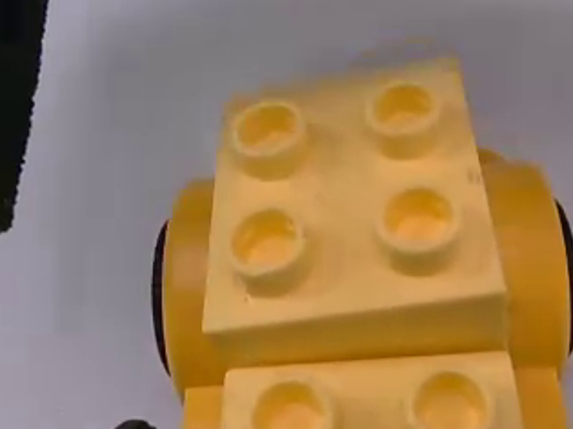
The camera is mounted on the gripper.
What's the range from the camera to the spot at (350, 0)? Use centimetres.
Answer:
18.1 cm
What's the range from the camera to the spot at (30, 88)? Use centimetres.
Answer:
10.5 cm
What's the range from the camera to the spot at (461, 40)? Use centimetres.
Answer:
16.7 cm
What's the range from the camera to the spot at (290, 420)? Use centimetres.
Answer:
7.6 cm
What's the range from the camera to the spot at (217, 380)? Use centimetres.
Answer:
9.5 cm
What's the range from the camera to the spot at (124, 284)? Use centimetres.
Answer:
13.7 cm
